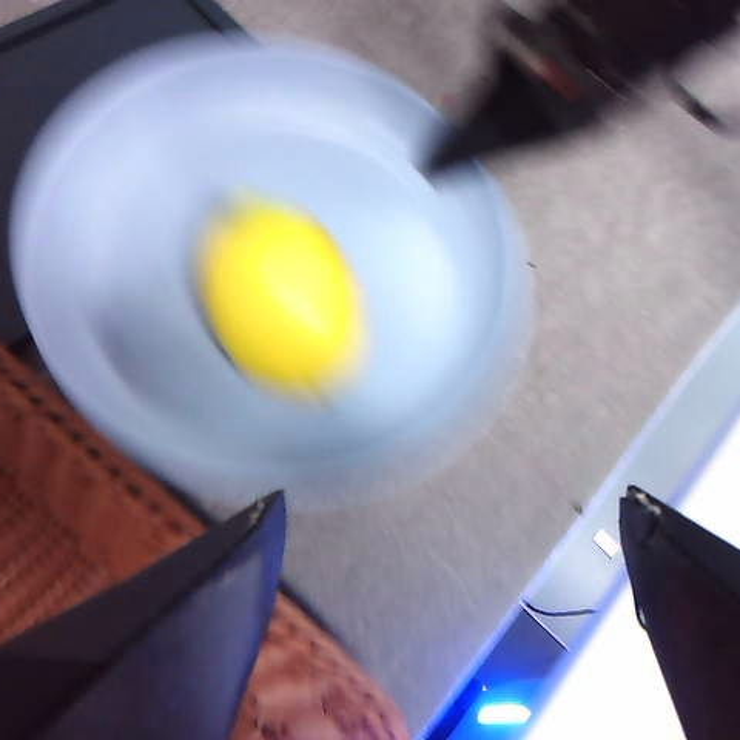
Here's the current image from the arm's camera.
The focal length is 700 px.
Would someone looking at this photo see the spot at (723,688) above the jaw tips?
no
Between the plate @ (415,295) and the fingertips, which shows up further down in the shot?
the fingertips
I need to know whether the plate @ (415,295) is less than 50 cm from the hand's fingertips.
yes
